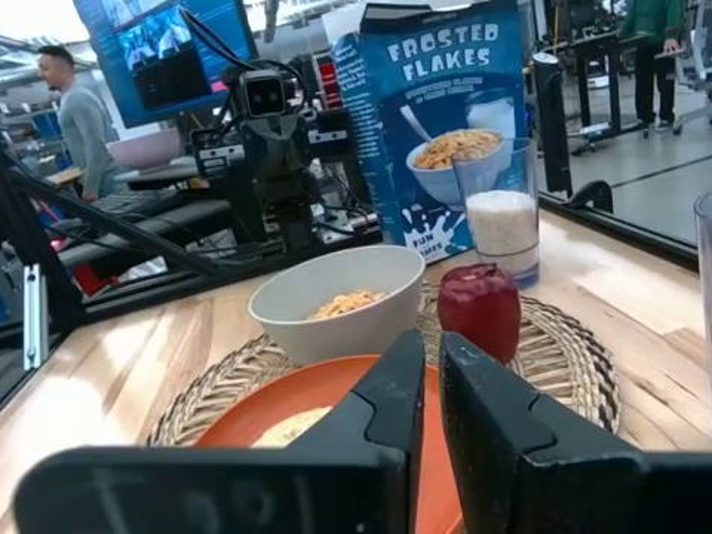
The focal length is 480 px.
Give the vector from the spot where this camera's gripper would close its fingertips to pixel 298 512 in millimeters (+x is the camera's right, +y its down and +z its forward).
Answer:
(-22, -1, -73)

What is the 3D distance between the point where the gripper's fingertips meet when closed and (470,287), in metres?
0.261

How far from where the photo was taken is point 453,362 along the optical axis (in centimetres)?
8.8

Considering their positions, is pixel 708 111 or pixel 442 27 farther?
pixel 708 111

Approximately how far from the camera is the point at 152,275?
88.8cm

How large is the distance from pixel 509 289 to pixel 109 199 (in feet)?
4.681

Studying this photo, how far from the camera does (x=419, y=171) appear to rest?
0.626 meters

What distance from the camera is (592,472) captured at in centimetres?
4.9

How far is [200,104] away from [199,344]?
3.306 feet

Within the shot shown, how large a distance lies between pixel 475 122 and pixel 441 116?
48mm

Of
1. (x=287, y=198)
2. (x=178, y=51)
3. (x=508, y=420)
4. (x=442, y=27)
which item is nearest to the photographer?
(x=508, y=420)

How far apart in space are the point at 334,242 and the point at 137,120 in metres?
1.179

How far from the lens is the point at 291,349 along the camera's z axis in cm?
42.6

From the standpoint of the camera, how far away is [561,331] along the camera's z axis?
399 millimetres

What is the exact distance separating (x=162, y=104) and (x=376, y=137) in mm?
1138

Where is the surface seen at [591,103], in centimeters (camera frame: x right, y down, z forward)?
(232.4, -161.8, 459.5)

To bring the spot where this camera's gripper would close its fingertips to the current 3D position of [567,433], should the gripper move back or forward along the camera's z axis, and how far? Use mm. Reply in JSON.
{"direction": "back", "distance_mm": 46}

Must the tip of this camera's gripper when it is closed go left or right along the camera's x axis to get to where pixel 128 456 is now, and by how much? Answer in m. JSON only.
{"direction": "left", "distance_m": 0.034}

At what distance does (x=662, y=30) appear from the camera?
408.4 centimetres

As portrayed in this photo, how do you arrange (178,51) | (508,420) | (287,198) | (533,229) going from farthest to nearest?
(178,51) > (287,198) > (533,229) > (508,420)

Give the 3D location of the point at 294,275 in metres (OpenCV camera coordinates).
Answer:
(-0.066, 0.009, 0.536)

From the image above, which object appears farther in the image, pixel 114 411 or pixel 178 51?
pixel 178 51

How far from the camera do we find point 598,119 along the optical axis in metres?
4.648

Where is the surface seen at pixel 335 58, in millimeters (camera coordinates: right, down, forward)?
(-26, -279, 647)

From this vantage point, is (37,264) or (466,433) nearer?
(466,433)

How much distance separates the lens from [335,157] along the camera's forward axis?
0.619 meters

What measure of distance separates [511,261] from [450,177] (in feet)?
0.582
